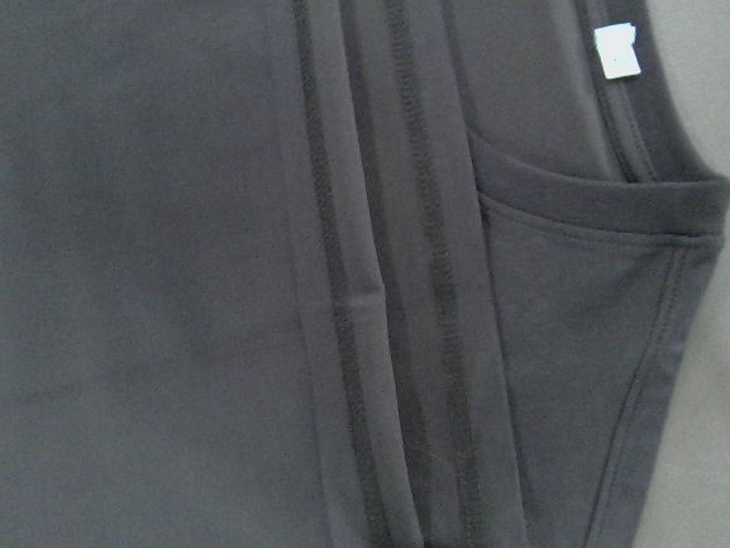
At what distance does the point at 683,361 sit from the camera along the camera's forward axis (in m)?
0.202

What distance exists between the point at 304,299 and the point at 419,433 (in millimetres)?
68

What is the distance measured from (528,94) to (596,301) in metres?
0.080

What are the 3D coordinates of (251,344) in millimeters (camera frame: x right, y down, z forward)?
(-46, 29, 235)

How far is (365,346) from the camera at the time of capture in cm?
22.4

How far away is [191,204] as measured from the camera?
24.2cm

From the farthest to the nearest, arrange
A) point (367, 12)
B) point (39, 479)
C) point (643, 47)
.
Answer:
1. point (39, 479)
2. point (367, 12)
3. point (643, 47)

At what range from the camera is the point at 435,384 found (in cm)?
21.9

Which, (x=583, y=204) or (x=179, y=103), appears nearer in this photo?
(x=583, y=204)

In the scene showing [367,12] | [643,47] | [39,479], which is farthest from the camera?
[39,479]

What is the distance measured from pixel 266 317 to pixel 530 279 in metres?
0.103

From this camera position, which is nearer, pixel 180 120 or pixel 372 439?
pixel 372 439

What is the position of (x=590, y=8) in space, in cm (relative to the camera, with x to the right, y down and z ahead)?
(8.1, -9.6, 21.1)

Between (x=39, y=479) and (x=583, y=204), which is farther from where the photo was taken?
(x=39, y=479)

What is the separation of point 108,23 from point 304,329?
0.519 feet

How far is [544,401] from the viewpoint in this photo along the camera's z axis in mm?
211

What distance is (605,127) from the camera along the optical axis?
210 millimetres

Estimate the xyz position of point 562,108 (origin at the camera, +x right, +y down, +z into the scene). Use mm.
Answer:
(72, -60, 213)

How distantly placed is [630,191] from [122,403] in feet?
0.711

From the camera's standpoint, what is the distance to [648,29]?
207mm

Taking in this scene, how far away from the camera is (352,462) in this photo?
223mm

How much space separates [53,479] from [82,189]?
126 millimetres

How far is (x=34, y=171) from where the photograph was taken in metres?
0.259
